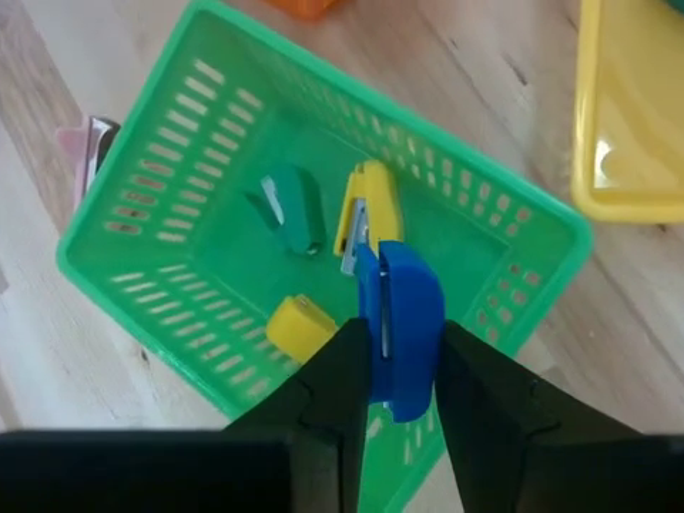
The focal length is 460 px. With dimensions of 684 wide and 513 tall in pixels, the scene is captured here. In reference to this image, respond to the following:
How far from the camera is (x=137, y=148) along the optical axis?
172mm

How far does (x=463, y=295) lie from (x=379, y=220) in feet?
0.17

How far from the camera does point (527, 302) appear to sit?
12.8 centimetres

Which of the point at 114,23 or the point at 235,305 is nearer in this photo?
the point at 235,305

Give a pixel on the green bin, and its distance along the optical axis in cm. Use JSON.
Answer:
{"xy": [173, 185], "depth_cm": 19.4}

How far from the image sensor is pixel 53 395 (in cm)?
24.7

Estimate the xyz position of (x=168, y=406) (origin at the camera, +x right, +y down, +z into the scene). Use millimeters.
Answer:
(-83, 73, 225)

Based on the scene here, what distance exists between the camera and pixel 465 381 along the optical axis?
3.07 inches

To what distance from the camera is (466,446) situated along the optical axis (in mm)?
79

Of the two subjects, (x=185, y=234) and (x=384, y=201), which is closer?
(x=384, y=201)

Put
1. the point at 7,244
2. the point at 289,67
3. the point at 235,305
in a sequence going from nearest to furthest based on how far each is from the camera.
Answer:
the point at 289,67 → the point at 235,305 → the point at 7,244

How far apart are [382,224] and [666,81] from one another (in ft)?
0.38

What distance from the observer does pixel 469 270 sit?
183mm

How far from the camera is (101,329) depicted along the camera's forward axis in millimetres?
239

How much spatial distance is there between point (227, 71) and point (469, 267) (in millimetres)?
121

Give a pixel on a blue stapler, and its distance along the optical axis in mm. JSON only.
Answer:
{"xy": [398, 331], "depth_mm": 93}

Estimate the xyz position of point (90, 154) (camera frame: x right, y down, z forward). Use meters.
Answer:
(-0.118, -0.048, 0.222)

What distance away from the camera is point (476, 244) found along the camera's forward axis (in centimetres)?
18.2
